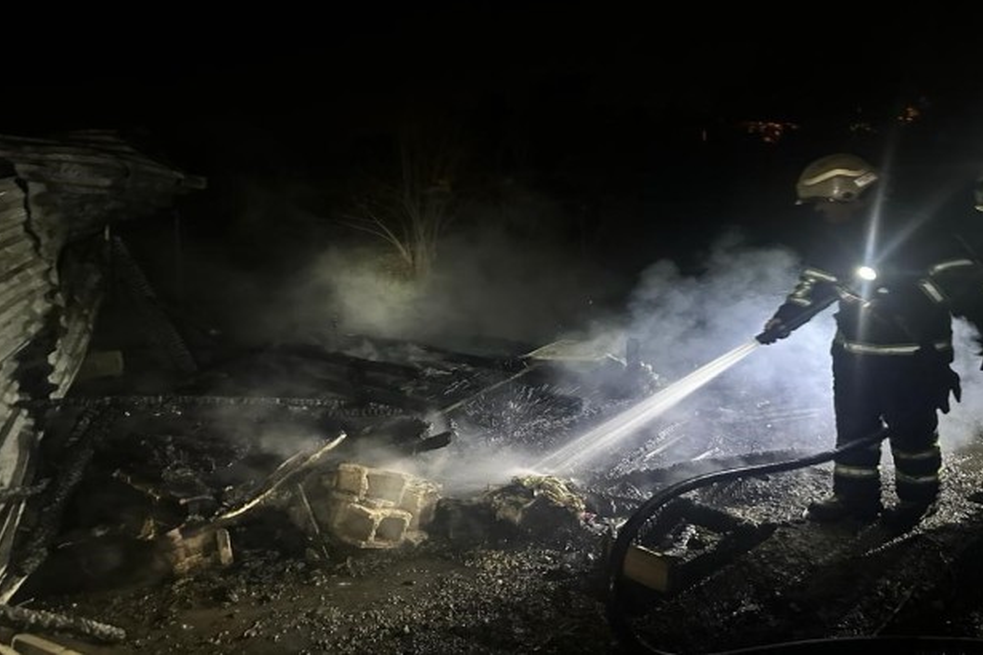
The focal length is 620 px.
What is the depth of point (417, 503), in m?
4.434
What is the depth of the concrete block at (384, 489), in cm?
442.6
